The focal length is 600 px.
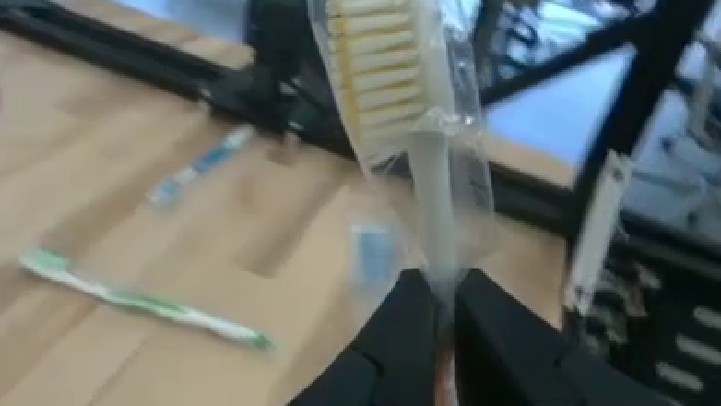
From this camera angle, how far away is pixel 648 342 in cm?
63.2

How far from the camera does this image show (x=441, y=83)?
103mm

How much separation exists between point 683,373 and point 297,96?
1.693 feet

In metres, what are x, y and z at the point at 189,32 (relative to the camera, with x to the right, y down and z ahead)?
(-0.242, -0.243, 0.854)

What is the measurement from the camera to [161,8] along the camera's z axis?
314.1cm

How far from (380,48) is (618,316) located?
2.052 feet

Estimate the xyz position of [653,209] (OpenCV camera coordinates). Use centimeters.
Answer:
(122.9, 2.6, 243.3)

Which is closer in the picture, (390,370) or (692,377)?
(390,370)

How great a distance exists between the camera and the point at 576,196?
59.0cm

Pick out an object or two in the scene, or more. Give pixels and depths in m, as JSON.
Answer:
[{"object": "wrapped toothbrush", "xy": [391, 71], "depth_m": 0.103}]

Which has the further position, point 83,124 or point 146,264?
point 83,124

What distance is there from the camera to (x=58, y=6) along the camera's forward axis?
2.541 feet

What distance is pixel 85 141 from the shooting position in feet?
1.905

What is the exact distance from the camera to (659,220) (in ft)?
2.083

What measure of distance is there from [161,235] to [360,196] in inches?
7.71

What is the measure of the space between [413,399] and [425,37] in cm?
6.4

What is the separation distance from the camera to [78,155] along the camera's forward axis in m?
0.559

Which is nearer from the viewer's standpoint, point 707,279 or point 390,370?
point 390,370
